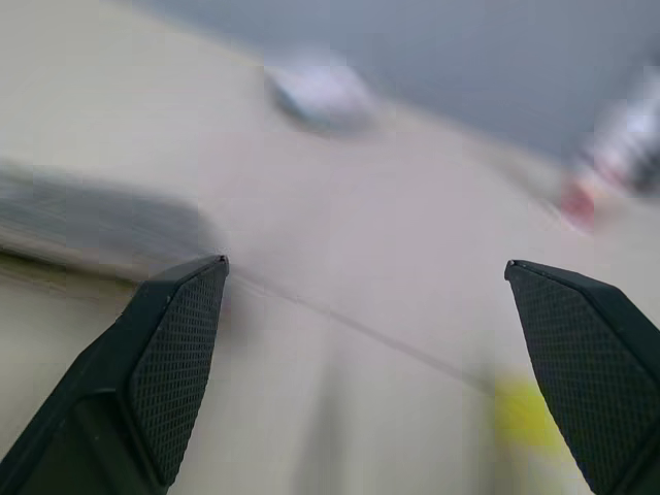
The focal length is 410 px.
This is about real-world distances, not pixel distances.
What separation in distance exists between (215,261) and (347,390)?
0.14 meters

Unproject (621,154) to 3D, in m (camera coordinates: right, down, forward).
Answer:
(0.280, -0.088, 0.380)

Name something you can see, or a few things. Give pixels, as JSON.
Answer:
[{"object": "highlighter", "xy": [529, 416]}]

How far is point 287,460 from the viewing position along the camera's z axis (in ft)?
0.56

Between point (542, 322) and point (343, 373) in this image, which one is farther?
point (343, 373)

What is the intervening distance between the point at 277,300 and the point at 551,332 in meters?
0.18

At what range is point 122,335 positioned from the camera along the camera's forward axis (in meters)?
0.06

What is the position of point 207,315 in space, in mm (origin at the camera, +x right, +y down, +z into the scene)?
(-25, 15, 88)

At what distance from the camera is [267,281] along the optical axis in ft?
0.85

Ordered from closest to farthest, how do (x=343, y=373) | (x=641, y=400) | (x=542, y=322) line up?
(x=641, y=400) → (x=542, y=322) → (x=343, y=373)

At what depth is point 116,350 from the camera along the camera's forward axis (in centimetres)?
6.0

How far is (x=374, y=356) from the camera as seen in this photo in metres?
0.23

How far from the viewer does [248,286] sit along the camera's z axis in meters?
0.25

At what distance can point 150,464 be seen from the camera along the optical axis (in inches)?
2.48

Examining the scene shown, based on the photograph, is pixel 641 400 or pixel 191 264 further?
pixel 191 264

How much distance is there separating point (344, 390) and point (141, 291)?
6.07 inches

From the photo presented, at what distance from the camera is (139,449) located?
0.06m
